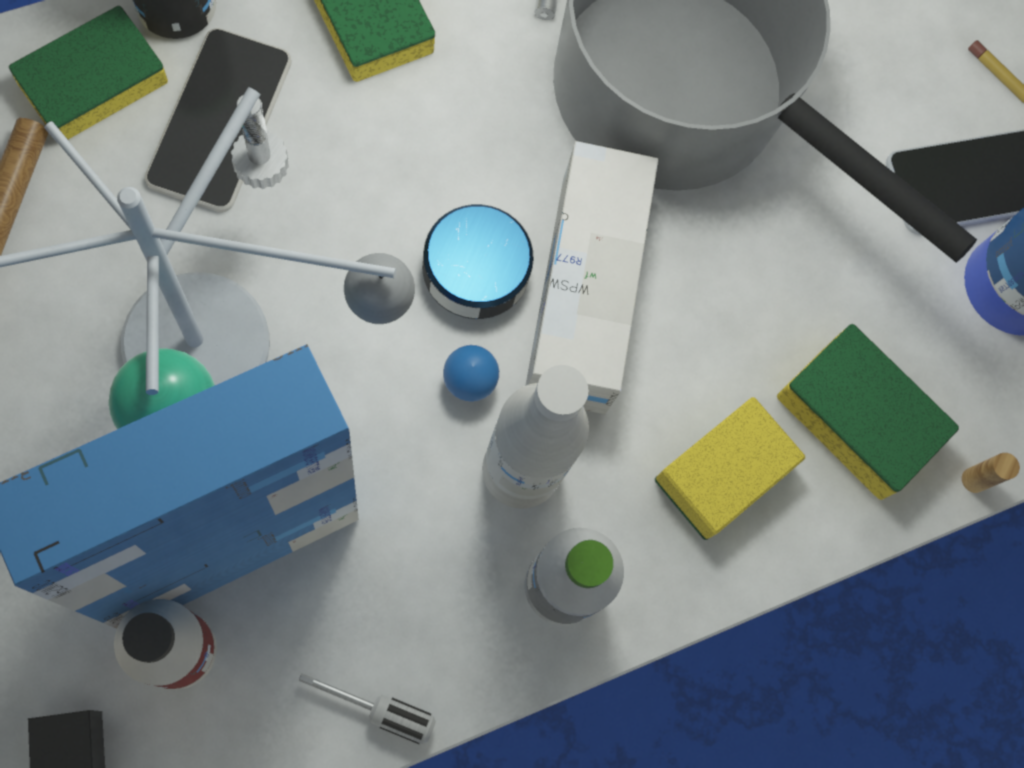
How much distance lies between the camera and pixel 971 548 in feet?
5.957

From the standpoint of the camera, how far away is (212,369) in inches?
37.53

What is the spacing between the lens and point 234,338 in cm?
96.1

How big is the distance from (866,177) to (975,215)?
183 mm

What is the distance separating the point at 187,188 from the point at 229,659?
362mm

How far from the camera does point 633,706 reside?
171.1cm

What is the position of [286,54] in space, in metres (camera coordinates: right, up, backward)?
(-0.182, 0.266, -1.034)

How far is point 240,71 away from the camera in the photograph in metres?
1.026

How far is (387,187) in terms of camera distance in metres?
1.021

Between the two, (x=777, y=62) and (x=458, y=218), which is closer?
(x=458, y=218)

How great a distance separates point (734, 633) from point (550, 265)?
932 mm

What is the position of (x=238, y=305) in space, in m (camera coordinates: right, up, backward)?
(-0.207, 0.059, -0.968)

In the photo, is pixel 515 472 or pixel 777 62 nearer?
pixel 515 472

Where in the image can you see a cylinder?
[990,472]

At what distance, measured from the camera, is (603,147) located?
972mm

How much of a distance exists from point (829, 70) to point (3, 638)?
79.3 cm

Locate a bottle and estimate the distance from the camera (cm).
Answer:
(165, 645), 79.1 cm

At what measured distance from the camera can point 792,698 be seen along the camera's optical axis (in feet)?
5.691

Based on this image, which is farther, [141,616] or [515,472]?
[515,472]
